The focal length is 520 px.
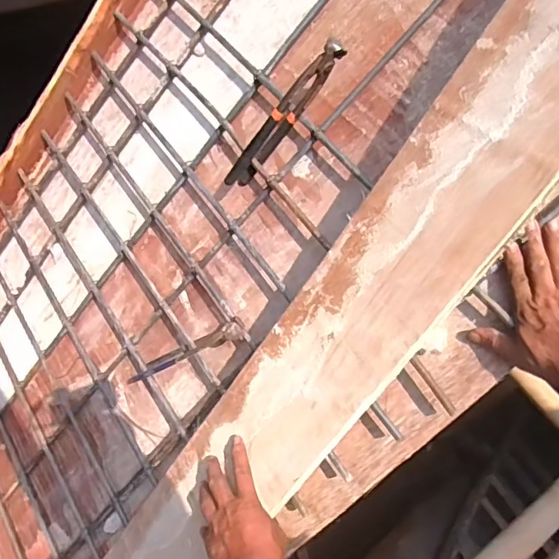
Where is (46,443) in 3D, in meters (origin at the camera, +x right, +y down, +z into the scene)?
(-0.400, 0.281, 0.888)

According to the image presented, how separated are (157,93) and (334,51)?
35.3cm

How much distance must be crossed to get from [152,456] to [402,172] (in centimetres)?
54.9

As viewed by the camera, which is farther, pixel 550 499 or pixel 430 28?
pixel 550 499

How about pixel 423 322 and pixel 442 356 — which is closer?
pixel 423 322

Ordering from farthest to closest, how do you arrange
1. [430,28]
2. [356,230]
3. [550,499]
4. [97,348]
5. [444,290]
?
[550,499] > [97,348] > [430,28] > [356,230] > [444,290]

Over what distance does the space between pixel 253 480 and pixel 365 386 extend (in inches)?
7.18

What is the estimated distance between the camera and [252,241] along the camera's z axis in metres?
0.722

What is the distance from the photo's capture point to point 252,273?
28.52 inches

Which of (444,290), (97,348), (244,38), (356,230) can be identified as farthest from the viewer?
(97,348)

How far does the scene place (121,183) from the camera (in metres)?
0.876

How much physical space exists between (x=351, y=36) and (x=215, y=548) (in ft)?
2.096

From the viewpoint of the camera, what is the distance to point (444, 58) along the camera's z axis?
614mm

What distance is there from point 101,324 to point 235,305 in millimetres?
277

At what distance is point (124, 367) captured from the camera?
2.762 feet

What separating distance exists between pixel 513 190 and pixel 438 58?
259 millimetres

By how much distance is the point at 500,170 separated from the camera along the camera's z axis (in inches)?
17.78

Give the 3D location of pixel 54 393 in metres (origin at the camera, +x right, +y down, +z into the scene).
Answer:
(-0.410, 0.208, 0.940)

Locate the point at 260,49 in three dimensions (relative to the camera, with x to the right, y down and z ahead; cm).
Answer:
(-2.7, -33.0, 74.1)

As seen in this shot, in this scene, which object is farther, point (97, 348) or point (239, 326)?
point (97, 348)

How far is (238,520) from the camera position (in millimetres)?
548

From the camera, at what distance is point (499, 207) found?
449mm

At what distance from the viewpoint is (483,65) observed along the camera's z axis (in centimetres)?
47.8
